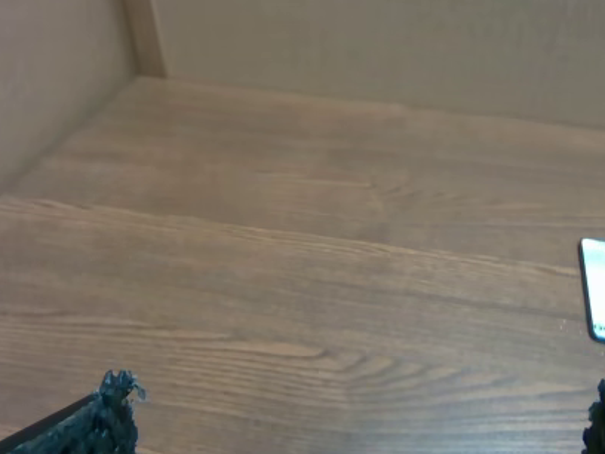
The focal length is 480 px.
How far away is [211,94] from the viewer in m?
0.890

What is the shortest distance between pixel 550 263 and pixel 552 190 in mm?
159

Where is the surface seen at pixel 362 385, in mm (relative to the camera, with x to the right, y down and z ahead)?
(56, 146, 436)

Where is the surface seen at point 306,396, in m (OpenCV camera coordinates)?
(0.004, 0.153, 0.431)

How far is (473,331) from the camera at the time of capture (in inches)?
18.64

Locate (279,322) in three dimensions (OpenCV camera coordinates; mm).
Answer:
(-22, 98, 496)

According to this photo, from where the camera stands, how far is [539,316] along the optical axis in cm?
48.2

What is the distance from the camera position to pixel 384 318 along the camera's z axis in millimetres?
493

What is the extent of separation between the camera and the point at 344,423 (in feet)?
1.341

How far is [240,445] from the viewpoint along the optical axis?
40.1 cm

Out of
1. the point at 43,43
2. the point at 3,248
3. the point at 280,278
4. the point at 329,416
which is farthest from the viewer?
the point at 43,43

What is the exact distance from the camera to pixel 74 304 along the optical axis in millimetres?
528

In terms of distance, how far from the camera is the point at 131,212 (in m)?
0.641

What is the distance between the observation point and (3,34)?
0.681 meters

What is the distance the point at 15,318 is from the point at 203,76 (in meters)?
0.557

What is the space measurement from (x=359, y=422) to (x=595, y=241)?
38.2 centimetres

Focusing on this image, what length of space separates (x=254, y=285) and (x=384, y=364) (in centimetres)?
17.0

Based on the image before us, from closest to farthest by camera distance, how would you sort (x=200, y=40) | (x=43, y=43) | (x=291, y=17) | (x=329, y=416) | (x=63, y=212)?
(x=329, y=416) < (x=63, y=212) < (x=43, y=43) < (x=291, y=17) < (x=200, y=40)

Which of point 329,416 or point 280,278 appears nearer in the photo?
point 329,416

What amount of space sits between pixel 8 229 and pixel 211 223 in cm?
23.7

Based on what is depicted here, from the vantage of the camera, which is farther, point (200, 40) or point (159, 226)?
point (200, 40)

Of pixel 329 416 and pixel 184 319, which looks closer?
pixel 329 416

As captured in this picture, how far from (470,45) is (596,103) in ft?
0.790
